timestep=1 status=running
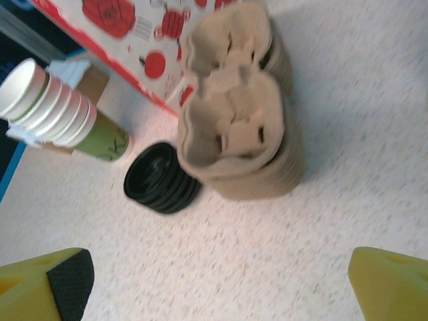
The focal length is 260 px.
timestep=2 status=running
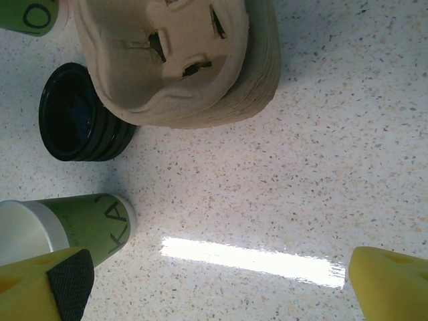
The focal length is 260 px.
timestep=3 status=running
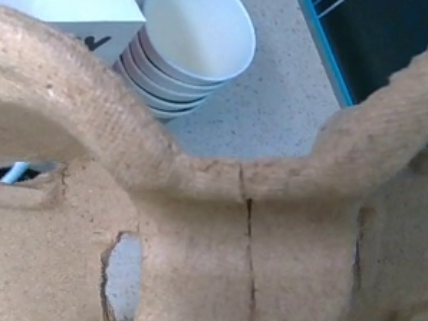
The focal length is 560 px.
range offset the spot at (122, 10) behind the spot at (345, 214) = 18.2 cm
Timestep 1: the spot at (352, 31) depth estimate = 35.5 cm
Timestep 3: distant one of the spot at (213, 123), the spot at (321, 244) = the spot at (213, 123)
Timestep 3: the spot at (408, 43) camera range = 64.4 cm
